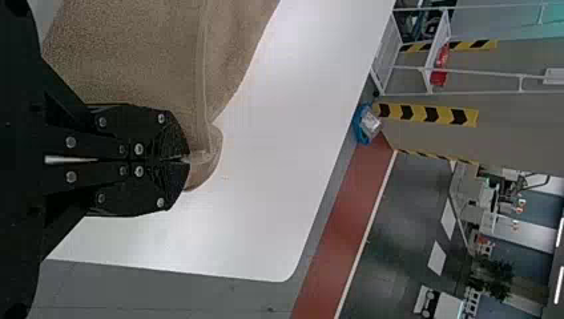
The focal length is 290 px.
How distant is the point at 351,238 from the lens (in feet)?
8.92

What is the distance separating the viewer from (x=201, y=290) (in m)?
1.48

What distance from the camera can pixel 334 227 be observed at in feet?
7.88

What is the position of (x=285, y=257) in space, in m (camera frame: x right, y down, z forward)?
(-0.002, 0.188, 0.549)

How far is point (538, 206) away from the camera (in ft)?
36.38

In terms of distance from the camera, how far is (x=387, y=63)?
244.7cm

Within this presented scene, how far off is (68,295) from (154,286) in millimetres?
331

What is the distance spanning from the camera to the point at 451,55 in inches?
91.29

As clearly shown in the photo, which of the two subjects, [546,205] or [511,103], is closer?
[511,103]

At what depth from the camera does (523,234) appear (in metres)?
11.33

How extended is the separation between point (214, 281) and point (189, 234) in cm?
131.4

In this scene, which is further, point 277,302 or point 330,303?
point 330,303

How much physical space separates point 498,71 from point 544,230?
12671 mm

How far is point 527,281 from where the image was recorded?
36.288 feet

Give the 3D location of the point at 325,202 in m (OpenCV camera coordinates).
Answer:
(0.296, 0.339, 2.203)

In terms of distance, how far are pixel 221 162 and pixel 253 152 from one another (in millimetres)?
60

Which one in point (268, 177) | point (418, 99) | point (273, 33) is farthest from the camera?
point (418, 99)

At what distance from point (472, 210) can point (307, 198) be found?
8474mm

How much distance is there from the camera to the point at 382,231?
3.36 m

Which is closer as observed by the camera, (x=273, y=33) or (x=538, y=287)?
(x=273, y=33)

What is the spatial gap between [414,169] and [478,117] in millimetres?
1968

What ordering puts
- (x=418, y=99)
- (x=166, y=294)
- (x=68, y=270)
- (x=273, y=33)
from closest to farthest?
(x=273, y=33) → (x=68, y=270) → (x=166, y=294) → (x=418, y=99)

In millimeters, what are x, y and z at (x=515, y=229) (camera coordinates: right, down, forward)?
(9199, 2854, 11486)
